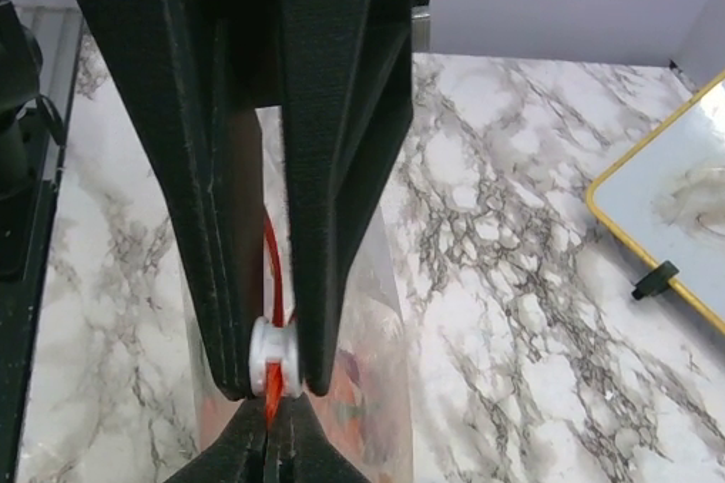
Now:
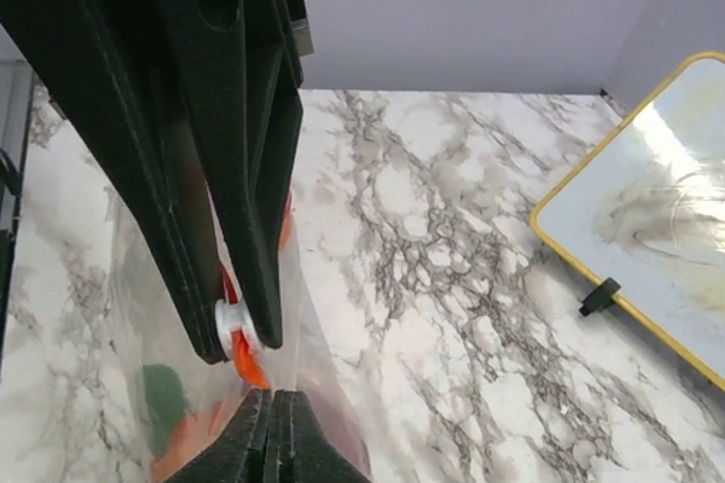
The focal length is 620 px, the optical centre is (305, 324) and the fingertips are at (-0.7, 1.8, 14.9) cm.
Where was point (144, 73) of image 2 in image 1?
[211, 26]
